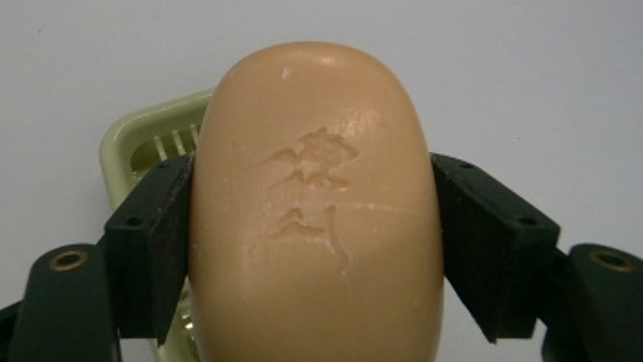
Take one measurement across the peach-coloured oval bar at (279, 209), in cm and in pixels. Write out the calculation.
True size: about 5.2 cm
Opposite edges: (192, 209), (437, 209)
Size in pixels = 437 - 192 = 245 px
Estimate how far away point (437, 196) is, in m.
0.088
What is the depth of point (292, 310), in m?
0.071
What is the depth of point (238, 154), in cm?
8.1
